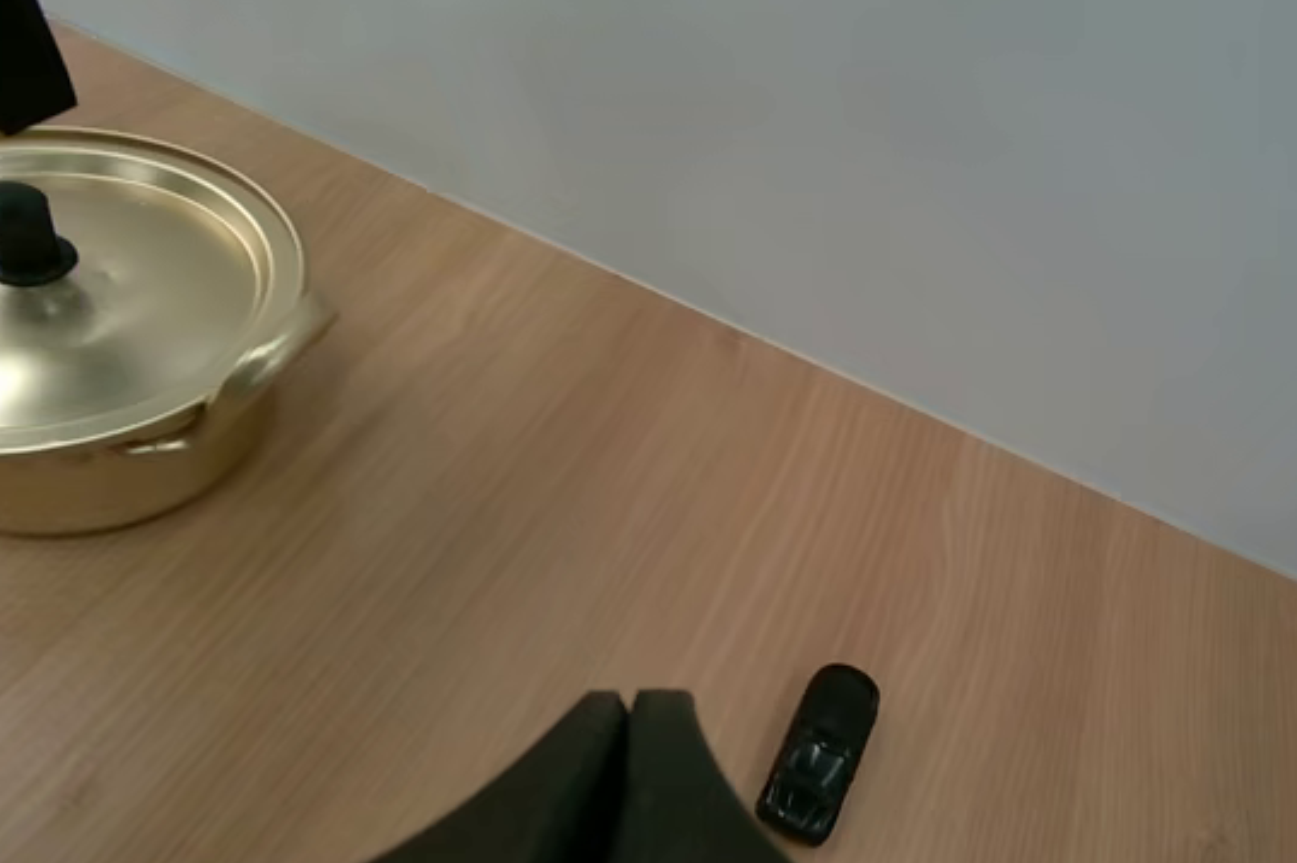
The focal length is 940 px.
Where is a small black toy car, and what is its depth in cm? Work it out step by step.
Location: (818, 782)
Opposite edges: (787, 835), (857, 668)
Size in pixels = sqrt((857 - 787)^2 + (835 - 668)^2) = 181 px
True size ≈ 6.5 cm
Depth = focal length * true size / size in pixels = 940 * 6.5 / 181 = 33.8 cm
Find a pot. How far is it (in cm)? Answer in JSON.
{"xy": [85, 355], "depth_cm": 29.4}
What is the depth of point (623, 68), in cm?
41.1
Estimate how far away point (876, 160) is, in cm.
39.6
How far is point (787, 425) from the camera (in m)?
0.450
